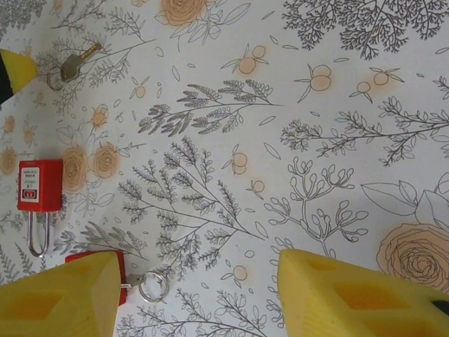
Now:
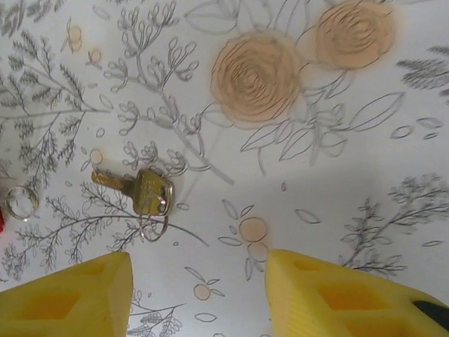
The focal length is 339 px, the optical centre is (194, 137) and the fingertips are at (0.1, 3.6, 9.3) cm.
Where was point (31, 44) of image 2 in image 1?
[191, 151]
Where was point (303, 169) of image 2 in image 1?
out of view
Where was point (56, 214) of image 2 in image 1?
[185, 307]
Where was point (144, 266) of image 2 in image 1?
out of view
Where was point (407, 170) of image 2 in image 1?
out of view
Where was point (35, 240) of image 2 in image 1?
[156, 321]
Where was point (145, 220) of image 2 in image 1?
out of view
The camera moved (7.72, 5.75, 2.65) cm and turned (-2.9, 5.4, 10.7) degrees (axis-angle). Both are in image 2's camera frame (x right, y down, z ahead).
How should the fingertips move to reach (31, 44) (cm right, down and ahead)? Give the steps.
Same point in image 1: (191, 151)
Lens distortion: small
Corrected for the turn = (191, 151) rotated by (2.9, -5.4, -10.7) degrees = (160, 137)
Parallax in x = 160 - 31 = 129 px
Pixels from centre = 160 - 194 = -34 px
Depth = (focal length * move right - pixels from centre * move ahead) / parallax = (339 * 7.72 - (-34) * 2.65) / 129 = (2617.08 - (-90.1)) / 129 = 2707.18 / 129 = 21.0 cm
Right of the camera = (x - centre x) * depth / focal length = (31 - 194) * 21.0 / 339 = -10.1 cm
Down from the camera = (y - centre y) * depth / focal length = (44 - 137) * 21.0 / 339 = -5.8 cm
Offset = (right, down, depth) - fingertips = (-10.1, -5.8, 21.0) - (0.1, 3.6, 9.3) = (-10.2, -9.4, 11.7) cm
Between the fingers? no
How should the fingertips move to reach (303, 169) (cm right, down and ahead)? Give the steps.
Same point in image 1: out of view, so can't triangulate
Depth ≈ 13.7 cm
Right of the camera = (x - centre x) * depth / focal length = (303 - 194) * 13.7 / 339 = 4.4 cm
Down from the camera = (y - centre y) * depth / focal length = (169 - 137) * 13.7 / 339 = 1.3 cm
Offset = (right, down, depth) - fingertips = (4.4, 1.3, 13.7) - (0.1, 3.6, 9.3) = (4.3, -2.3, 4.4) cm
Between the fingers? no
